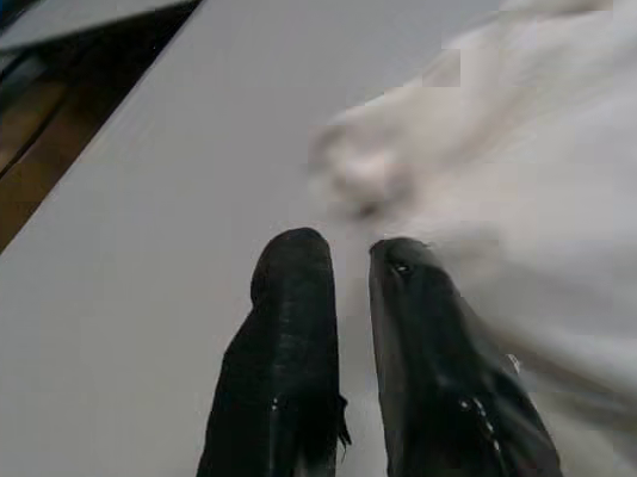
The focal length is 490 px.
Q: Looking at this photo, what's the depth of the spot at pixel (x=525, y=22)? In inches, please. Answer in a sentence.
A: I'd estimate 8.1 in.
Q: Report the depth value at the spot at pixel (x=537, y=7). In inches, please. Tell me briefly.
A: About 8.3 in from the camera.
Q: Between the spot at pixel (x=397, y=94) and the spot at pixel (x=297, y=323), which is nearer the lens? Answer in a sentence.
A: Pretty sure it's the spot at pixel (x=297, y=323).
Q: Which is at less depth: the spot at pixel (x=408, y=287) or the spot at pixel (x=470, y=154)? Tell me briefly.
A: Looks like the spot at pixel (x=408, y=287).
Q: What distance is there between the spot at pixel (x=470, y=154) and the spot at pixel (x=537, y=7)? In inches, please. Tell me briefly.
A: Around 3.0 in, point to point.
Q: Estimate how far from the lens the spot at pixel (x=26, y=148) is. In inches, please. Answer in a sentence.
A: It's roughly 39.1 in from the lens.
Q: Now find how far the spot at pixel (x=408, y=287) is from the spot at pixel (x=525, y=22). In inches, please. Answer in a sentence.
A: I get 7.2 in.
